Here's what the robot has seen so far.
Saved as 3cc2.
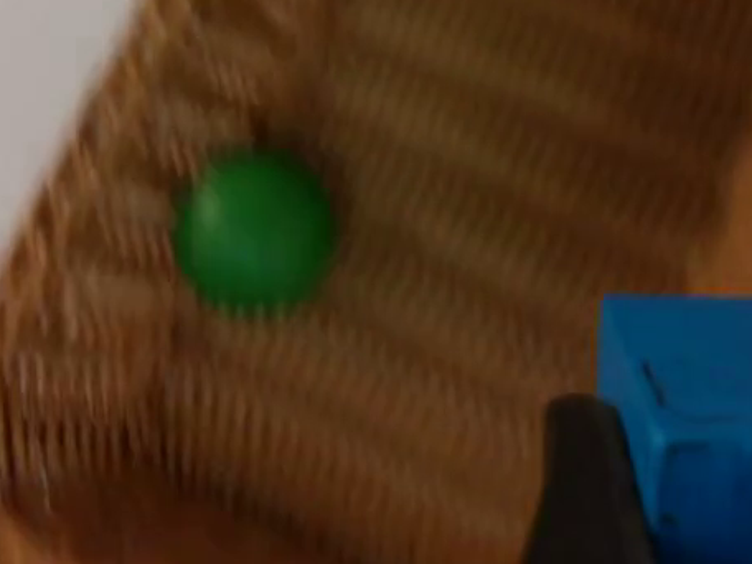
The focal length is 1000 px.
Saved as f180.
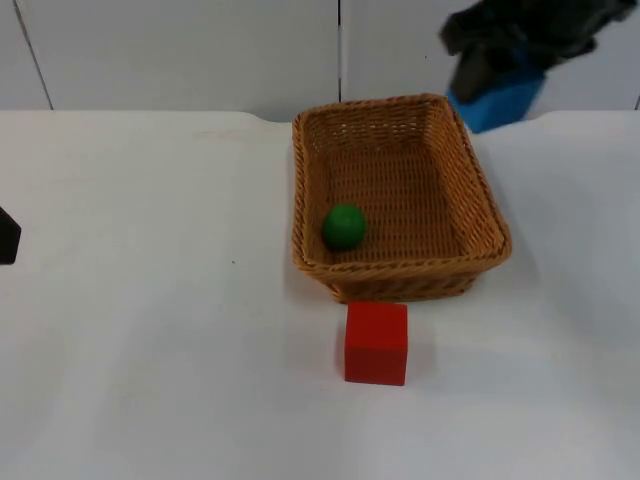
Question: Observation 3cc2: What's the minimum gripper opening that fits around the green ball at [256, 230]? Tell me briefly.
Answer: About 1.7 inches, judging by the image.

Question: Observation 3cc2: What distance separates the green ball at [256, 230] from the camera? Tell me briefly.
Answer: Maybe 10.3 inches.

